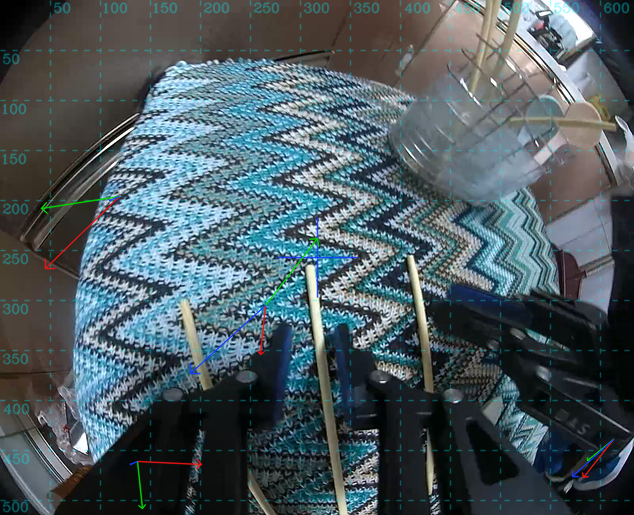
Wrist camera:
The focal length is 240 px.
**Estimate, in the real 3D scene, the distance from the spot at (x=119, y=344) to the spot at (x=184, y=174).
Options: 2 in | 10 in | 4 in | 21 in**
4 in

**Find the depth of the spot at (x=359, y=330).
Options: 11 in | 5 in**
5 in

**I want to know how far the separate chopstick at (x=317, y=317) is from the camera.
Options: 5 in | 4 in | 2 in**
5 in

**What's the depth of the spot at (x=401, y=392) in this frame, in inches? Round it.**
3 in.

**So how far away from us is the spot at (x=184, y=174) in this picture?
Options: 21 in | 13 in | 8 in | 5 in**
5 in

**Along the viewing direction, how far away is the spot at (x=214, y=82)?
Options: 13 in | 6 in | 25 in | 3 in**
6 in

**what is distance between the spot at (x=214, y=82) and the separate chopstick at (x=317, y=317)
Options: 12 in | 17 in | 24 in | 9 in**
9 in

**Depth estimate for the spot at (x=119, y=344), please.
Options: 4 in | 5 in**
4 in

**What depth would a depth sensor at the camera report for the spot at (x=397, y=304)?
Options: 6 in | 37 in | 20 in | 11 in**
6 in

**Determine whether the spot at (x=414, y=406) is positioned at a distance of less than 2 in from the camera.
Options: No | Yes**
No

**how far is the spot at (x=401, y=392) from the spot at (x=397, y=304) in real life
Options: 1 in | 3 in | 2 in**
3 in

